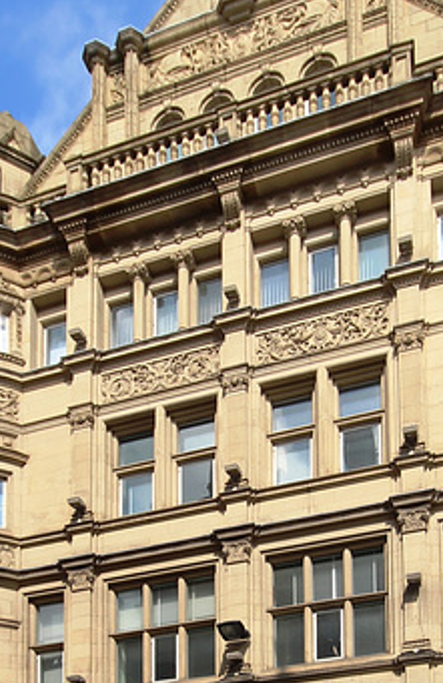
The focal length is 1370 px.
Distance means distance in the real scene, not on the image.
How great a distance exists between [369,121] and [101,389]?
7989 millimetres

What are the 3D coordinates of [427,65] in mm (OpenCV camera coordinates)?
(4180, -5584, 27974)

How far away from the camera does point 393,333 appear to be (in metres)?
26.0

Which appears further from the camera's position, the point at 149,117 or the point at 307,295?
the point at 149,117

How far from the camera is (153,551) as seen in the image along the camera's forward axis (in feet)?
88.8

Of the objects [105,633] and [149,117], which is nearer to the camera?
[105,633]

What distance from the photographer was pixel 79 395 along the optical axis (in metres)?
29.4

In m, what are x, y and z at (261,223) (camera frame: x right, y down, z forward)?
(0.84, -2.46, 28.79)

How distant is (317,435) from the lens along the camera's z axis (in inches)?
1040

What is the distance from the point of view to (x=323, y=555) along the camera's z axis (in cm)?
2551

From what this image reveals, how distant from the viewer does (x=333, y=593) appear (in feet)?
82.9

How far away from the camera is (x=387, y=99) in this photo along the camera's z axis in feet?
88.9

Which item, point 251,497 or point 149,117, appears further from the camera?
point 149,117

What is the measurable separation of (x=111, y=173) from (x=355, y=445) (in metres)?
9.14

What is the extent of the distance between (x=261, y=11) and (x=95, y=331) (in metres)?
8.31

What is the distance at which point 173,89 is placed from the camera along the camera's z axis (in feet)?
106

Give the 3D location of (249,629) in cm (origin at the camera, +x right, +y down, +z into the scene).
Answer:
(52, 540, 2541)

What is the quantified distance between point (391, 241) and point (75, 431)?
7.84 m

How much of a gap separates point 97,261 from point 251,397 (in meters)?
5.70

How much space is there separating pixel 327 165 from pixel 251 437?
229 inches

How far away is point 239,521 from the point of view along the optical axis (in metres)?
26.3
